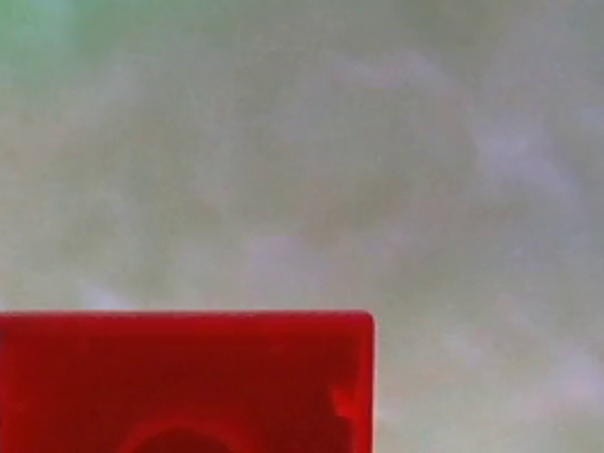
(1) If you measured straight from the point at x=165, y=271 to the point at x=528, y=68 with a ruler, what would you get?
Solution: about 7.6 cm
(2) For this image, determine the depth of the point at x=107, y=105.
Solution: about 17.6 cm
(3) How far back from the lens is the point at x=572, y=276?
Solution: about 16.2 cm
